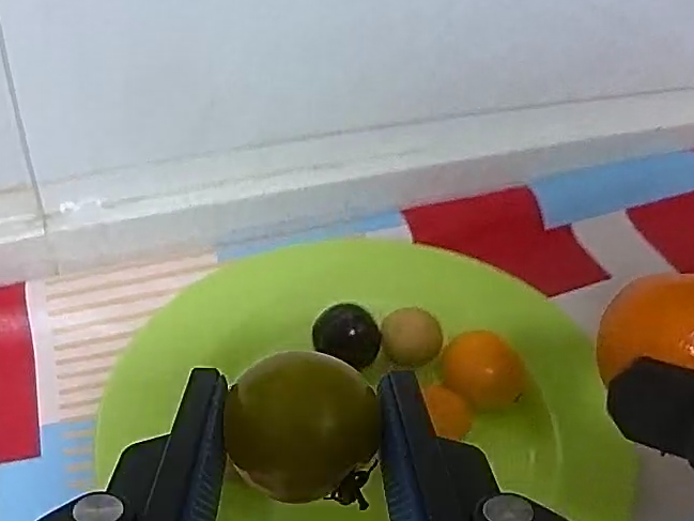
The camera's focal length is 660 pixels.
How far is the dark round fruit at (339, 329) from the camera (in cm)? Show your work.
Real span ≈ 3.1 cm
Endpoints: (317, 319), (380, 347)
Apparent span = √((380 - 317)² + (347 - 319)²) = 69 px
Depth = focal length · real span / apparent span = 660 · 3.1 / 69 = 29.7 cm
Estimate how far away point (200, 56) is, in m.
0.298
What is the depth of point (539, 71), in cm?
36.1
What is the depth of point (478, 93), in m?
0.358
